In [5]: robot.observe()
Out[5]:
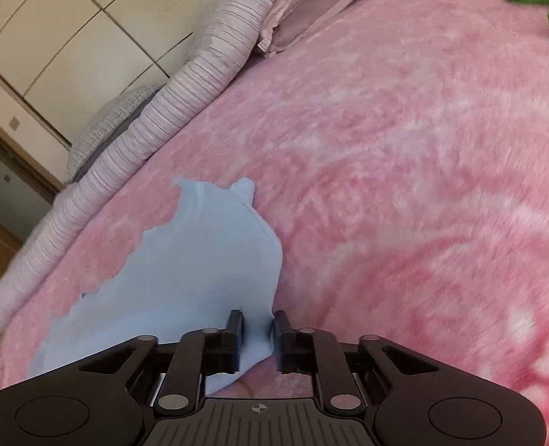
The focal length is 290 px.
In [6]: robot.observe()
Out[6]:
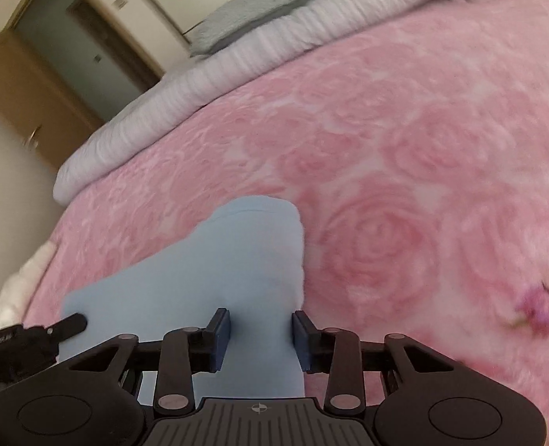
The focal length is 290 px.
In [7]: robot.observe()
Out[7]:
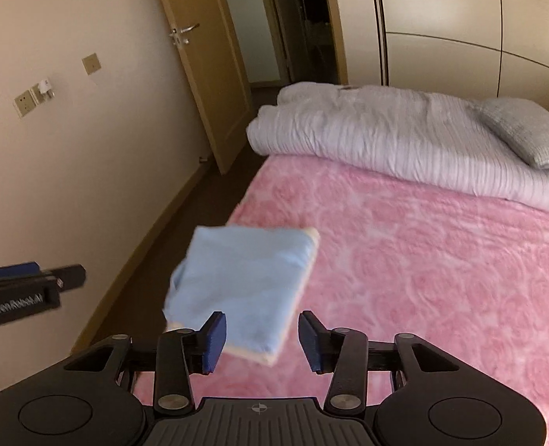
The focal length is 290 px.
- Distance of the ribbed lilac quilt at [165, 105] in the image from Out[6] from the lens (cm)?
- 68.2 centimeters
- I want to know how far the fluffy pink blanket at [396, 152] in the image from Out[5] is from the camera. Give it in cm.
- 20.7 centimeters
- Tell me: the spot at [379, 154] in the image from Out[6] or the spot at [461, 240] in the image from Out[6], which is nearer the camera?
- the spot at [461, 240] in the image from Out[6]
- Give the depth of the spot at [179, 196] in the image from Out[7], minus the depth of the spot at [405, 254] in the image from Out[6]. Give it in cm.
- 157.8 centimeters
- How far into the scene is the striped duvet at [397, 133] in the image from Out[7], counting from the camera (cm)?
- 73.0 centimeters
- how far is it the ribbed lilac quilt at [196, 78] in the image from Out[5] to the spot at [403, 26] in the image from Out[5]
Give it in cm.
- 47.8 centimeters
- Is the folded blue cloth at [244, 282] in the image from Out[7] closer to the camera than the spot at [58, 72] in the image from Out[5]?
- yes
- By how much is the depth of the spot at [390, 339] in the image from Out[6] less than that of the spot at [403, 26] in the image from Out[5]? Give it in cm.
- 29.6 centimeters
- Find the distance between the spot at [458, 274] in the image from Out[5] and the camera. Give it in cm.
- 12.3 centimeters
